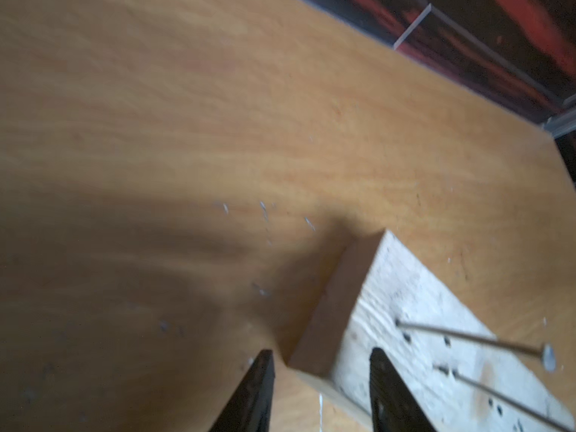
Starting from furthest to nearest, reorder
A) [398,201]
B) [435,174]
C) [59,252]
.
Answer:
[435,174] → [398,201] → [59,252]

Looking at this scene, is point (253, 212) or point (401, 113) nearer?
point (253, 212)

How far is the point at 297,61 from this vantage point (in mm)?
208

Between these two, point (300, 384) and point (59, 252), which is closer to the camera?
point (59, 252)

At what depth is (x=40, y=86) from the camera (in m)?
0.13

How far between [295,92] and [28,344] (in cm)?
18.8

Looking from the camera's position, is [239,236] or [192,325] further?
[239,236]

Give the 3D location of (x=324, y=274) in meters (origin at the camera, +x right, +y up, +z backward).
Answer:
(0.023, -0.034, -0.155)

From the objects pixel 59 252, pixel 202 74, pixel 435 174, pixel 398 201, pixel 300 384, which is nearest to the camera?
pixel 59 252

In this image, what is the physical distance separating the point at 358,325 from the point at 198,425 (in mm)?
71

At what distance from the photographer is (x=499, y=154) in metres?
0.34

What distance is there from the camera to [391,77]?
0.26 meters

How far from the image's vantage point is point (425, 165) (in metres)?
0.24

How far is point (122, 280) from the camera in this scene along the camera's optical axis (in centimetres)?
11.4

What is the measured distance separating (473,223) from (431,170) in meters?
0.07

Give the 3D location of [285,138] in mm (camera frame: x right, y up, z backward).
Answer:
(-1, 50, -176)

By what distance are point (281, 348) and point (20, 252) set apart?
11.1cm

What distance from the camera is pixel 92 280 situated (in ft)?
0.36

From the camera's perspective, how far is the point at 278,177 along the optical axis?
0.16 metres

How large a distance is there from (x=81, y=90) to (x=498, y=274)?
0.35m

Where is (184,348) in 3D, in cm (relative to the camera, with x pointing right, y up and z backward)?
(-4.4, -5.4, -11.5)

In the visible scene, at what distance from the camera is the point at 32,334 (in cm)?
9.9

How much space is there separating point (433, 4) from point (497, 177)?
0.705 feet
